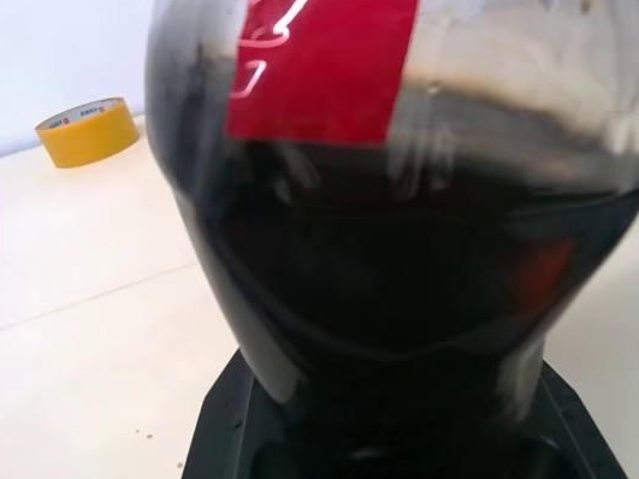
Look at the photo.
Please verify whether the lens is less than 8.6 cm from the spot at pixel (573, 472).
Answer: Yes
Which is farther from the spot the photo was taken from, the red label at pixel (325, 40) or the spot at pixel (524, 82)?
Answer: The spot at pixel (524, 82) lies farther out.
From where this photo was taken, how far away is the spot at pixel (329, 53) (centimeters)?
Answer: 7.6 cm from the camera.
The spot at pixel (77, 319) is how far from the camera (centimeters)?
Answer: Estimated at 23.4 cm.
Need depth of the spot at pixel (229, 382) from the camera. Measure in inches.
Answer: 2.9 in or so.
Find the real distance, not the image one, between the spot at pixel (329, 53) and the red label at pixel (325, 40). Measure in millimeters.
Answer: Around 3 mm, point to point.
